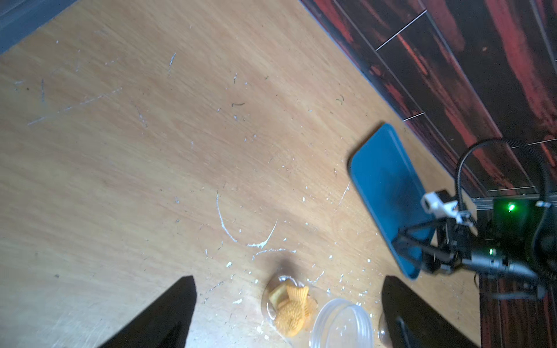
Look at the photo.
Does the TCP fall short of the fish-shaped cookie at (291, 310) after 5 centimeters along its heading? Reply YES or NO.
YES.

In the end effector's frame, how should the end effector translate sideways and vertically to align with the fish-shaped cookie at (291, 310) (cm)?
0.6 centimeters to the right, 15.7 centimeters down.

